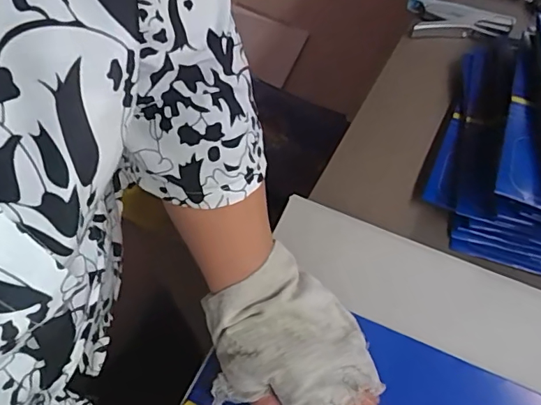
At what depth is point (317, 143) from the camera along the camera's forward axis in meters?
1.517

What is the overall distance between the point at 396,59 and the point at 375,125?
137mm

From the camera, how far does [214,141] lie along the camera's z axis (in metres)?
0.322

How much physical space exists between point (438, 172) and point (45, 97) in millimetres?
488

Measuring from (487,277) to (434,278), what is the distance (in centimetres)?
5.2

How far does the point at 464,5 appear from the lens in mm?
763

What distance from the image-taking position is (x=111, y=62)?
0.584 feet

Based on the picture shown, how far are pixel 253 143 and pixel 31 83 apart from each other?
198mm

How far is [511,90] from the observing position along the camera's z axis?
0.575 metres

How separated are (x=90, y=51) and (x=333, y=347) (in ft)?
1.016

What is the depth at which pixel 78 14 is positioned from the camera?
0.549 feet

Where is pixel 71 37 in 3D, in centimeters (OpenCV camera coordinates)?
(-6.6, -5.5, 16.7)

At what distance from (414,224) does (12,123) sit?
17.45 inches

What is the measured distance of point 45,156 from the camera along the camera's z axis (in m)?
0.176

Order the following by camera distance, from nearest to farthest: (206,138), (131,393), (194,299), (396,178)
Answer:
1. (206,138)
2. (396,178)
3. (131,393)
4. (194,299)

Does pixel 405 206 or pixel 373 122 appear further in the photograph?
pixel 373 122

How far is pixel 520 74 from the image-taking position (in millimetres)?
590

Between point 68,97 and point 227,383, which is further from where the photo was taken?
point 227,383

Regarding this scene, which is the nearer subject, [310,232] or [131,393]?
[310,232]

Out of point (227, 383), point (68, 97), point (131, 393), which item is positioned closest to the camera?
point (68, 97)

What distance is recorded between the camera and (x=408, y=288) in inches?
19.07

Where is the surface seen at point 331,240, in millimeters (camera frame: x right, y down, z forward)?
(65, 40, 526)

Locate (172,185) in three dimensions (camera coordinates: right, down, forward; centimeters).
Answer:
(-6.7, -1.2, 34.0)
